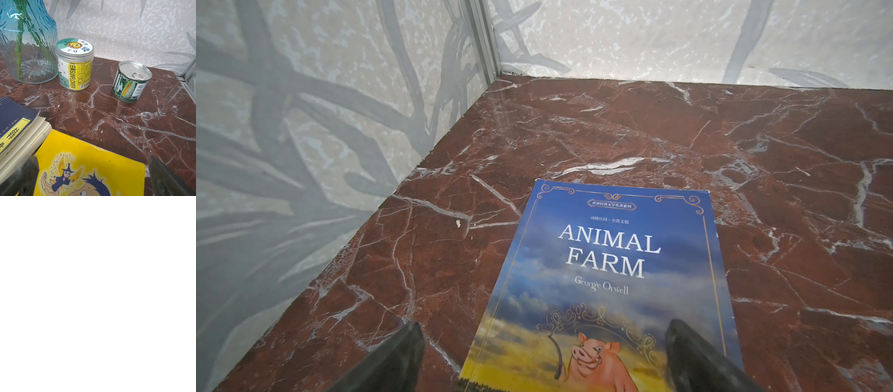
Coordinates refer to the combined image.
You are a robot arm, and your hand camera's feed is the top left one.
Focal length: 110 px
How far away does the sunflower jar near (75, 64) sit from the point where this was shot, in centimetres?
It's about 22.6 centimetres away.
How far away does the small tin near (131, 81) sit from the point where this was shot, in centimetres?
It's about 23.2 centimetres away.
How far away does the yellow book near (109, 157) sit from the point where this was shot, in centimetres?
It's about 15.7 centimetres away.
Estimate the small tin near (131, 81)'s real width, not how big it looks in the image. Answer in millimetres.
I'd put it at 69 millimetres.
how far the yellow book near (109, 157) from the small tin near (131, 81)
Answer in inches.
5.7 inches
